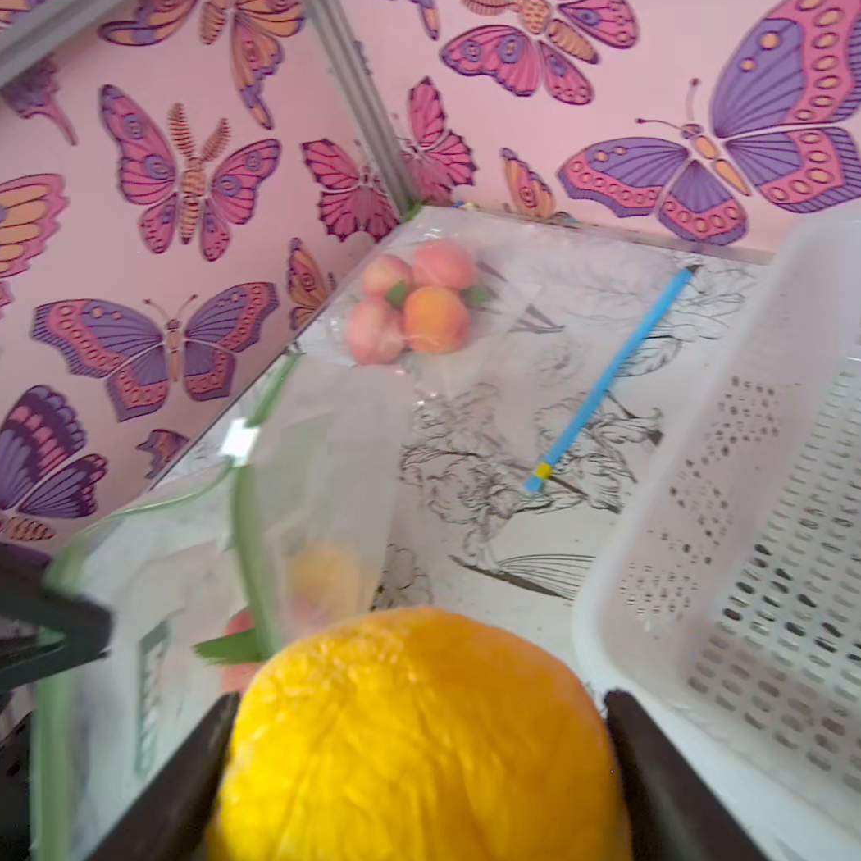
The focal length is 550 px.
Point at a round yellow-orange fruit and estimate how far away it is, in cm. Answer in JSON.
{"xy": [419, 785], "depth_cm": 6.6}
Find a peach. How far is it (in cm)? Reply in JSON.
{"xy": [435, 311], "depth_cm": 57.5}
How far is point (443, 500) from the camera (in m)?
0.50
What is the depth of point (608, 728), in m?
0.09
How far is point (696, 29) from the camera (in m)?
0.45
